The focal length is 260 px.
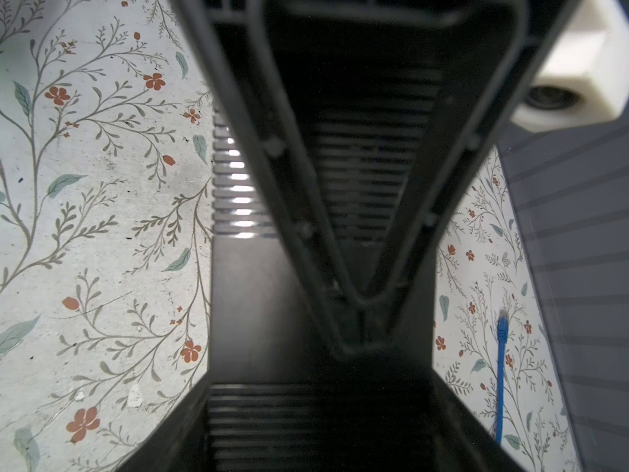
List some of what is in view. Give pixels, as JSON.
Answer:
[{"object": "black ribbed box", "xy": [256, 302]}]

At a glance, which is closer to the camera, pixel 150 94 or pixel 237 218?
pixel 237 218

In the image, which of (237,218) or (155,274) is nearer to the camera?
(237,218)

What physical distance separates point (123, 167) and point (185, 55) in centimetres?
14.2

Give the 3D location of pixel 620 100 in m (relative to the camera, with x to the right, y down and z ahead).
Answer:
(0.098, -0.041, 0.081)

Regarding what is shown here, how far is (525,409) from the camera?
1.201ft

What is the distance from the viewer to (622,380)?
0.378m

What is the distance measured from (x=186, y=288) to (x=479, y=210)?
0.446 metres

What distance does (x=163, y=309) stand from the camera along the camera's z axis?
0.225 meters

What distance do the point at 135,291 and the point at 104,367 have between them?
0.053m

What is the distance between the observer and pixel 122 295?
0.216 m

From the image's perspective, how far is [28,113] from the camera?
22.0 centimetres

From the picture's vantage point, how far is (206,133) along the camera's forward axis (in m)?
0.277

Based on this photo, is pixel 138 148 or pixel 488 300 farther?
pixel 488 300

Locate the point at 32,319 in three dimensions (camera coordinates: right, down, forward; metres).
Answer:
(-0.198, 0.055, 0.192)

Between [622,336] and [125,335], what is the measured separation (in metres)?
0.624

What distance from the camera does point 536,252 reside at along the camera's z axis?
0.485 m

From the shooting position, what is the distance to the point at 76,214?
0.712 ft
